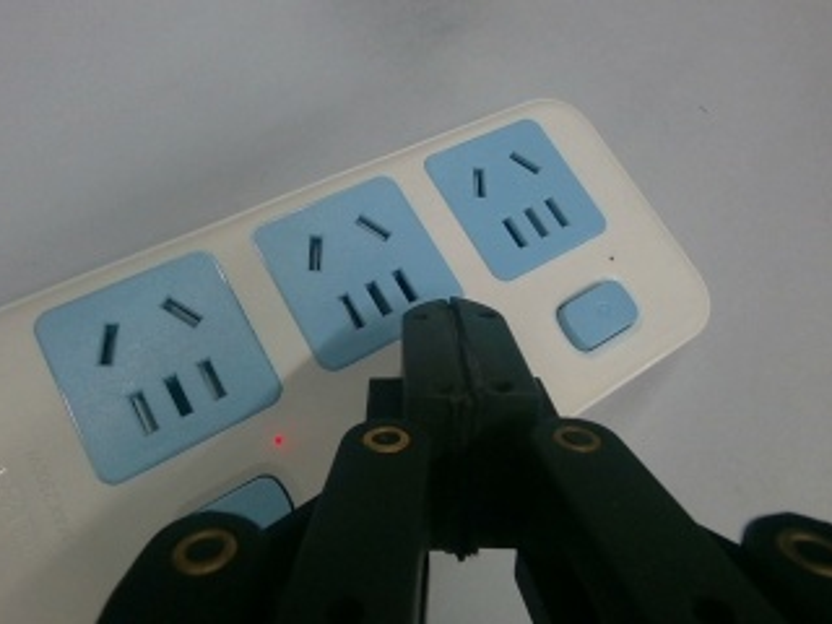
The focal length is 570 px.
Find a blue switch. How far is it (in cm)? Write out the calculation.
Position in the image: (599, 315)
Edge pixels: (583, 293), (611, 337)
Size in the image = √((611 - 583)² + (337 - 293)²) = 52 px
True size ≈ 1.1 cm
Distance = focal length · true size / size in the image = 570 · 1.1 / 52 = 12.1 cm
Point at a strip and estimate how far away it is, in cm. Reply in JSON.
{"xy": [235, 323], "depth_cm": 10.7}
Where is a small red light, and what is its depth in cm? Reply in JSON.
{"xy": [279, 438], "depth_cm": 10.3}
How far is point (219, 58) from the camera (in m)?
0.165
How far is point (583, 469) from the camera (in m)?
0.067
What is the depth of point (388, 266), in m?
0.118
